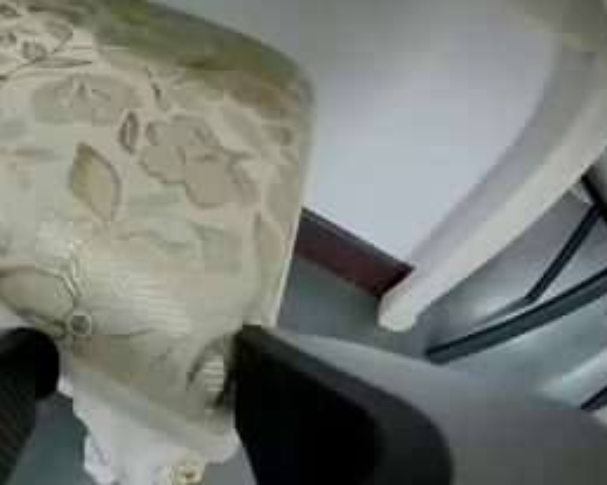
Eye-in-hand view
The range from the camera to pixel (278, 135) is 13.4 cm.
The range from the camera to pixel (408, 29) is 44.9 cm.
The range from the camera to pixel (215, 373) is 9.0 cm.
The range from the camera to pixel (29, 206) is 7.4 cm.
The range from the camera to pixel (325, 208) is 64.6 cm.
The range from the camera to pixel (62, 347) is 8.0 cm.
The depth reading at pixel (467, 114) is 51.0 cm.
